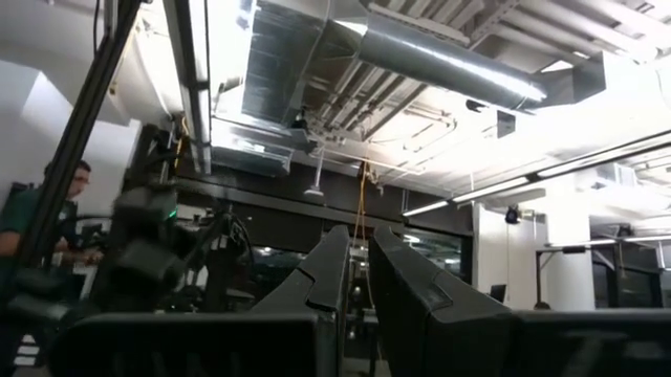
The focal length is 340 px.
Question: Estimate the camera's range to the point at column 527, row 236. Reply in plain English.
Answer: Estimated at 499 cm.

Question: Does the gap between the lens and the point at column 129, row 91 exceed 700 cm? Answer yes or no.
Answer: No

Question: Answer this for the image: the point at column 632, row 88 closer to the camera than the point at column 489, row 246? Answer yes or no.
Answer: Yes

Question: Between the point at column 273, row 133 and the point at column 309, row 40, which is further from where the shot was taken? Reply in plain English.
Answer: The point at column 273, row 133 lies farther out.

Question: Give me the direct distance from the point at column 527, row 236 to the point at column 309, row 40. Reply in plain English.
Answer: Around 440 cm, point to point.

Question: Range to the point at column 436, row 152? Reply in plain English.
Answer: Its depth is about 411 cm.

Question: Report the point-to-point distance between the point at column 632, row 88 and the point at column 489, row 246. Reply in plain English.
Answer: Roughly 304 cm in a straight line.

